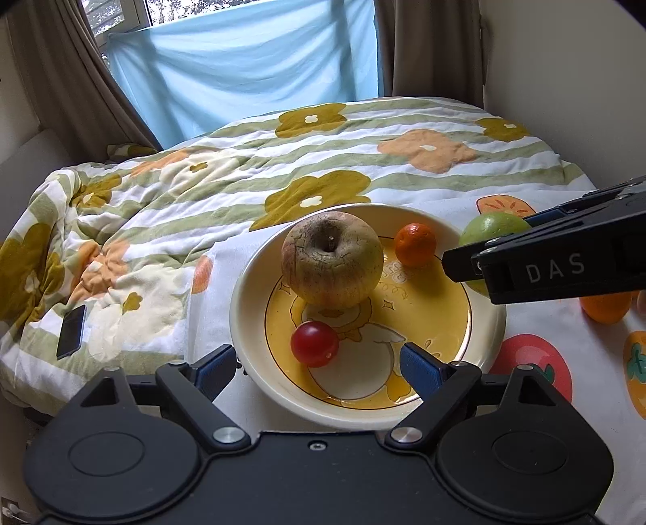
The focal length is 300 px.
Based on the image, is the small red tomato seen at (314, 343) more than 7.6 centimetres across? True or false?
False
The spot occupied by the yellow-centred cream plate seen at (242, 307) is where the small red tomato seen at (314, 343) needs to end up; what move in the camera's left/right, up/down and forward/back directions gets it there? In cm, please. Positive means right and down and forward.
[-5.3, -2.1, +2.7]
